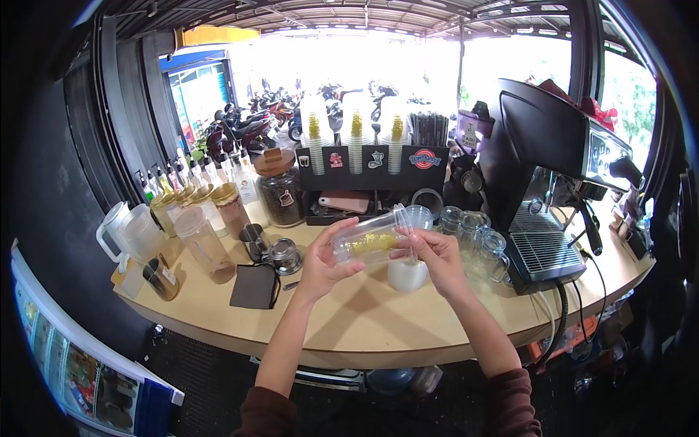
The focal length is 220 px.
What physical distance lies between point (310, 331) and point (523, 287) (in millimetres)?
493

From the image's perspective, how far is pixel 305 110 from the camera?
50.6cm

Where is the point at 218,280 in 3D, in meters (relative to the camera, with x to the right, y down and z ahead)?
(-0.357, 0.146, 0.501)

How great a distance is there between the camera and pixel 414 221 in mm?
416

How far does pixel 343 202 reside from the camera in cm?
69.0

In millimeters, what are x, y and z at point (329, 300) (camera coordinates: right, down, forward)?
(-56, 174, 499)

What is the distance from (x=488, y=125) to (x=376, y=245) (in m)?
0.443

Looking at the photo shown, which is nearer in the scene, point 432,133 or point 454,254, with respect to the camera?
point 454,254

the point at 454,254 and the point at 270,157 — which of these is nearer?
the point at 454,254

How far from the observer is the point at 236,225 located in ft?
2.077

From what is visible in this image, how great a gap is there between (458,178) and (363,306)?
408 mm

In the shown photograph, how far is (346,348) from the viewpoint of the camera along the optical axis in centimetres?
41.2

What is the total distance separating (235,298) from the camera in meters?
0.492

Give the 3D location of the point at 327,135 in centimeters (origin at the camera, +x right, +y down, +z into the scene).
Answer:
(-7.1, -24.3, 57.3)

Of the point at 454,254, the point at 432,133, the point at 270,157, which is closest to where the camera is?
the point at 454,254

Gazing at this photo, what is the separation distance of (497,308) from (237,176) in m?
0.783

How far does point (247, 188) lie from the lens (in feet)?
1.898

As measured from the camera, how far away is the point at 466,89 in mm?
3430

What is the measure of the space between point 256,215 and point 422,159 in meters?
0.516

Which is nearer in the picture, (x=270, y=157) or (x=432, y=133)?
(x=432, y=133)

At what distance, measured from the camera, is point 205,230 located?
1.579 ft

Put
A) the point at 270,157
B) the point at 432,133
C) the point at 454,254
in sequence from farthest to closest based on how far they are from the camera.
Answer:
the point at 270,157 → the point at 432,133 → the point at 454,254

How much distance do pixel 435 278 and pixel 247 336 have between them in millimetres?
432
